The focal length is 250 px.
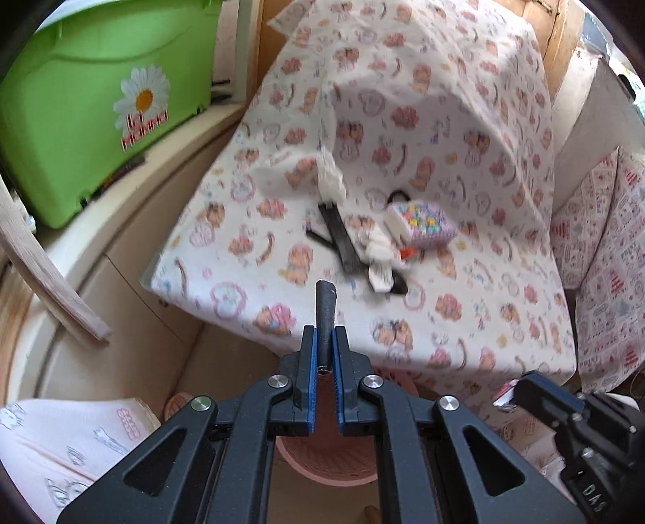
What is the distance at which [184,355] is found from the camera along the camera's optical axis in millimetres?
495

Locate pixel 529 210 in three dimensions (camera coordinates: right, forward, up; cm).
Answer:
(32.4, 27.6, 9.1)

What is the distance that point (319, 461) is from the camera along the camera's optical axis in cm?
35.6

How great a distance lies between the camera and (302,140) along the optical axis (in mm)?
290

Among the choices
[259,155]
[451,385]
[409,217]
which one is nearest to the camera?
[409,217]

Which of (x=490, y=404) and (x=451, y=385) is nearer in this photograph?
(x=490, y=404)

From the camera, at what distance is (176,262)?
200 millimetres

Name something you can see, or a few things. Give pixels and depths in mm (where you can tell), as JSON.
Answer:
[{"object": "daisy logo", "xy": [144, 100], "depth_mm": 215}, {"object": "wooden slat", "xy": [44, 277]}, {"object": "patterned cushion", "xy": [604, 258]}, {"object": "small patterned box", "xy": [423, 226], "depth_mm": 243}, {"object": "pink basket", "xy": [326, 463], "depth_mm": 352}, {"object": "dark grey tube", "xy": [325, 309], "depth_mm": 119}]

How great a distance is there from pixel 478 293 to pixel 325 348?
22.1 centimetres

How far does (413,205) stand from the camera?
10.23 inches

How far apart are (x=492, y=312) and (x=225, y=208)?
1.014 ft

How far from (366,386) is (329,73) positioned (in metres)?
0.341

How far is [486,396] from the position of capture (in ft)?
1.032

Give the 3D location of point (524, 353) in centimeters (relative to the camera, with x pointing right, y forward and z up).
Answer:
(23.1, 19.7, -9.5)

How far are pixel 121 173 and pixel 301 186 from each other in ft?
0.834

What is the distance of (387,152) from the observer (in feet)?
0.899

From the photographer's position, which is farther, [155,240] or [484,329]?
[155,240]

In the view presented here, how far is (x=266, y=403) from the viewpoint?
64 millimetres
